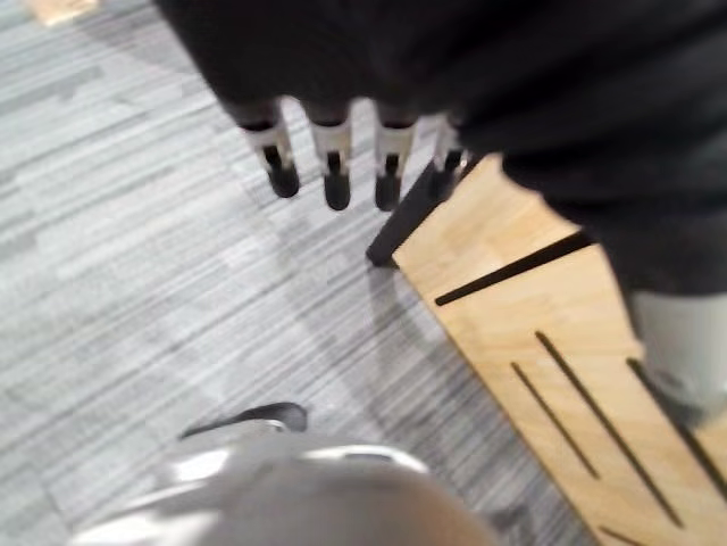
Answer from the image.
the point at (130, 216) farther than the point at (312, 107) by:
491 millimetres.
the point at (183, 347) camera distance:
528 millimetres.
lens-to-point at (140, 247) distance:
564 millimetres.
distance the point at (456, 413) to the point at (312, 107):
599 millimetres.
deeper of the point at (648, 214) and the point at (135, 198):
The point at (135, 198).
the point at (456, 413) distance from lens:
597 millimetres.
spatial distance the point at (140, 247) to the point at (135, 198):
93 millimetres.
